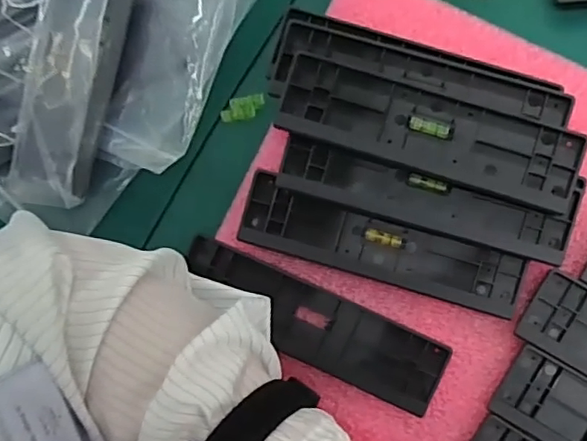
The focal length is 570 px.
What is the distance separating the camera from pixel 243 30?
364mm

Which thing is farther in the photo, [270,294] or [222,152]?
[222,152]

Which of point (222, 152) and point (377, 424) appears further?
point (222, 152)

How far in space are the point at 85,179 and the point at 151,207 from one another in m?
0.041

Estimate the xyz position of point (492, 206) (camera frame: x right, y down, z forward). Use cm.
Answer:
(10.8, -0.7, 29.8)

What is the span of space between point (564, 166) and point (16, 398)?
27.2 centimetres

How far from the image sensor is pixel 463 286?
0.304 metres

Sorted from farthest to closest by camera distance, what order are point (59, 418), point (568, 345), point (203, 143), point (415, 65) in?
1. point (203, 143)
2. point (415, 65)
3. point (568, 345)
4. point (59, 418)

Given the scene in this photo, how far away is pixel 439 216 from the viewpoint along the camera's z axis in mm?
307

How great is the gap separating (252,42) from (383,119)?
0.106 meters

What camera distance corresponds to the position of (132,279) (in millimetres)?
287

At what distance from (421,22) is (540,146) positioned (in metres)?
0.101

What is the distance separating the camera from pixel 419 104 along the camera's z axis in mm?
310

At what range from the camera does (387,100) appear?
313 mm

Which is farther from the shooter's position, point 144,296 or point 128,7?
point 128,7

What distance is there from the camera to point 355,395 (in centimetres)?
31.1

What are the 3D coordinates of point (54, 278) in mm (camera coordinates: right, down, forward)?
(-106, 29, 273)

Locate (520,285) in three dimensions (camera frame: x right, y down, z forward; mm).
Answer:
(124, 35, 295)

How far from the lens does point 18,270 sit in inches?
10.61

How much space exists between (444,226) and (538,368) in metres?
0.094

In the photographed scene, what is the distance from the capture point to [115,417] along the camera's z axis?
0.268m

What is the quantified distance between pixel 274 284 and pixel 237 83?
0.428 ft

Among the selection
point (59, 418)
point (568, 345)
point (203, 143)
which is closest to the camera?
point (59, 418)
